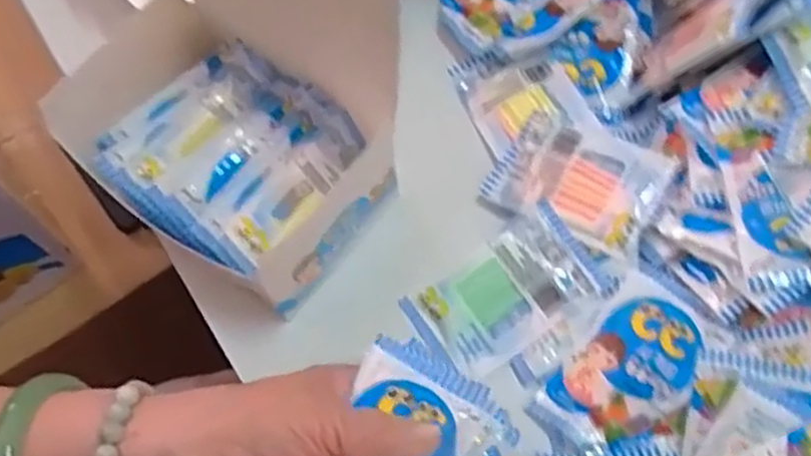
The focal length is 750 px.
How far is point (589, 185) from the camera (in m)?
0.43
